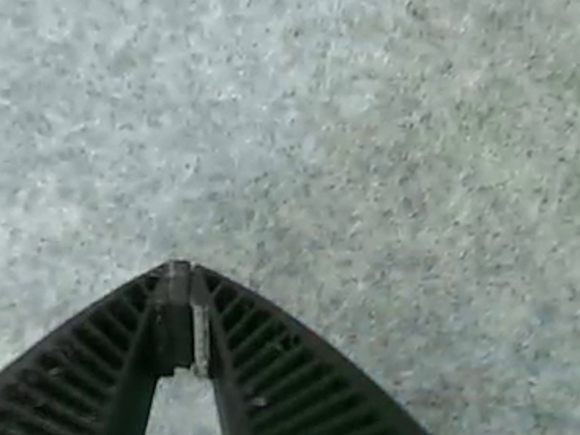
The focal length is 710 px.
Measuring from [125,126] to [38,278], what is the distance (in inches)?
1.22

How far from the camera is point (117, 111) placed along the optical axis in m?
0.123

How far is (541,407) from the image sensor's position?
0.501 feet

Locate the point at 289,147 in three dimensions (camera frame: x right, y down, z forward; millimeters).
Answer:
(0, -13, 131)

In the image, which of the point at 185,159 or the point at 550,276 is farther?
the point at 550,276

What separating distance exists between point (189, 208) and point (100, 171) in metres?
0.018

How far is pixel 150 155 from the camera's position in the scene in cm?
12.6

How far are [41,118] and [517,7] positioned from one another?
9.0cm

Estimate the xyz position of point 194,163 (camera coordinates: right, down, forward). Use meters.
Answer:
(-0.017, -0.010, 0.128)

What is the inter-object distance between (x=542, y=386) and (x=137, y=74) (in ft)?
0.329

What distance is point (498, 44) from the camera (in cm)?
13.7

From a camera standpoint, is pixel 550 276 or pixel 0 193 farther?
pixel 550 276

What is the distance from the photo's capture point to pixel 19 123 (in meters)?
0.120

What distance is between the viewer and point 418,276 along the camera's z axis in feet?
0.465

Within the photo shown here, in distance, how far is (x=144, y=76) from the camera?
12.3 centimetres

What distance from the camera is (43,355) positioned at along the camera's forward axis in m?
0.100

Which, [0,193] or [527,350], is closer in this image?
[0,193]

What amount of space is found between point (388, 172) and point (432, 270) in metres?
0.021

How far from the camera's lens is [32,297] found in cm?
12.5

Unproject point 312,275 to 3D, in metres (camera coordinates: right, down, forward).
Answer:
(0.004, 0.011, 0.137)

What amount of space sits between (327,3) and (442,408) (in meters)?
0.081
